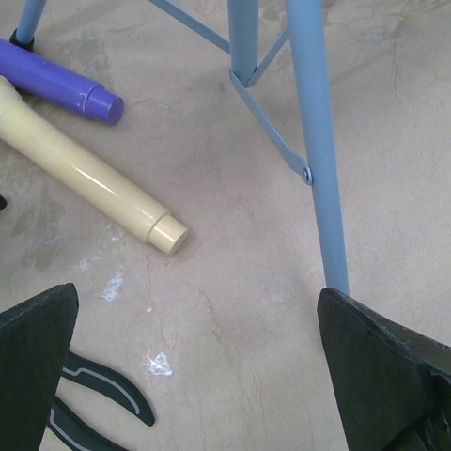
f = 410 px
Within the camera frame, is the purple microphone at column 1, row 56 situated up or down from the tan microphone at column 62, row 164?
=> up
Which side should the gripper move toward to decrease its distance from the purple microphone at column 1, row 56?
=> left
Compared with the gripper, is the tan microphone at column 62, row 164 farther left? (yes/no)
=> Yes
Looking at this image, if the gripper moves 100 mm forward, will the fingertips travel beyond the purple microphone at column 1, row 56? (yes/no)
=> No
